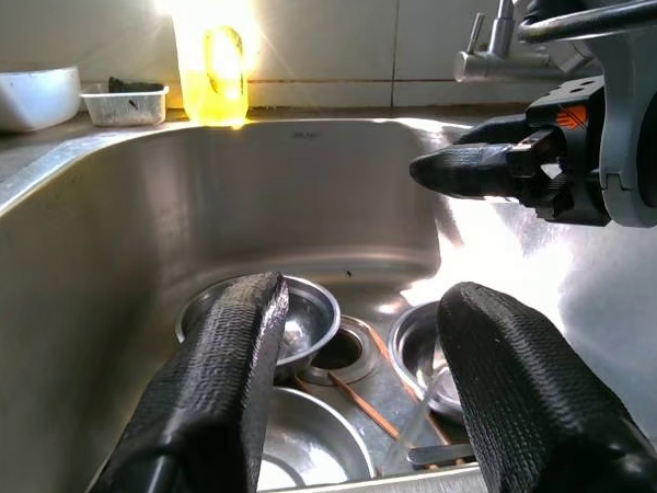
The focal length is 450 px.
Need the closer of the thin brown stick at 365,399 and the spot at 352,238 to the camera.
The thin brown stick at 365,399.
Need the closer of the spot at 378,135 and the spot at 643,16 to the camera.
The spot at 643,16.
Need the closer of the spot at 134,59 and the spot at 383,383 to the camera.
The spot at 383,383.
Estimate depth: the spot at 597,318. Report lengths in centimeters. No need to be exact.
Approx. 38 centimeters.
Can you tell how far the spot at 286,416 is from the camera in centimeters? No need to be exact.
Approx. 37 centimeters.
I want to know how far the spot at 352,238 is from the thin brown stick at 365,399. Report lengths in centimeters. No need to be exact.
Approx. 22 centimeters.
